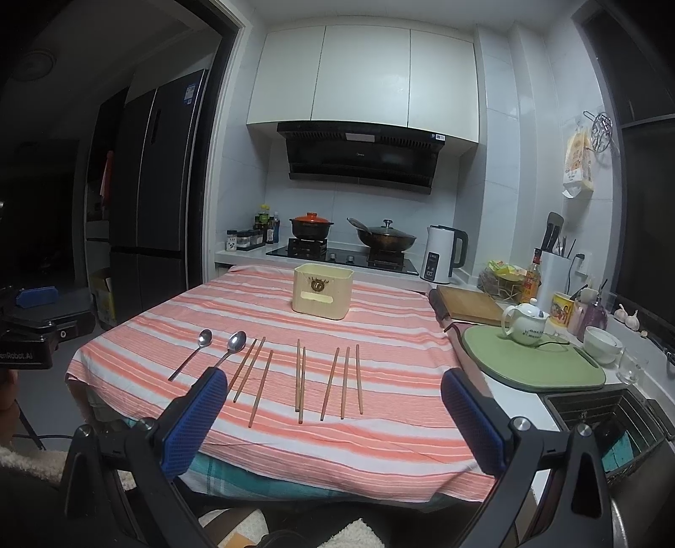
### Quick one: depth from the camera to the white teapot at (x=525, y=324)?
48.2cm, roughly.

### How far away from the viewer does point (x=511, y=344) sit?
50.4cm or so.

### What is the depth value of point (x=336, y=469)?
It's roughly 27.3cm from the lens.

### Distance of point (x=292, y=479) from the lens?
About 26.8cm from the camera.

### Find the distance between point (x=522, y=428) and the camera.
It's 6.3cm away.

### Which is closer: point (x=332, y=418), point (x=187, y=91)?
Point (x=332, y=418).

